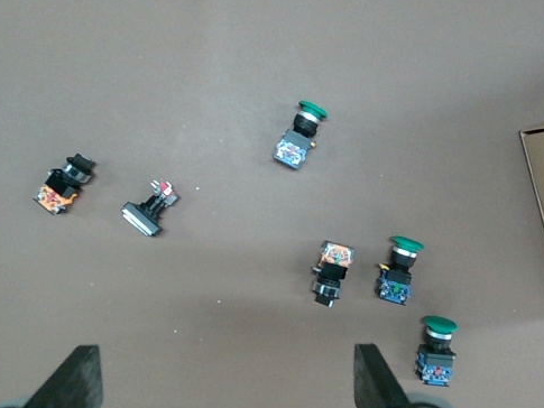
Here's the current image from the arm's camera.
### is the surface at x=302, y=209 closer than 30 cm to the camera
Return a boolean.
false

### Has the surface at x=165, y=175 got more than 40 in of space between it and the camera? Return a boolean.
false

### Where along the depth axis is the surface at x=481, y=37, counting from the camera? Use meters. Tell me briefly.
The camera sees the surface at x=481, y=37 at a depth of 0.542 m.

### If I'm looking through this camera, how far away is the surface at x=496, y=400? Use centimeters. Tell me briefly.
The z-distance from the camera to the surface at x=496, y=400 is 56.2 cm.

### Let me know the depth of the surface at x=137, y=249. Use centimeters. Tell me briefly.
In this image, the depth of the surface at x=137, y=249 is roughly 54.2 cm.

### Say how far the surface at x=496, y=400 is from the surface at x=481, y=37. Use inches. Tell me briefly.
Straight-line distance, the surface at x=496, y=400 to the surface at x=481, y=37: 18.1 in.

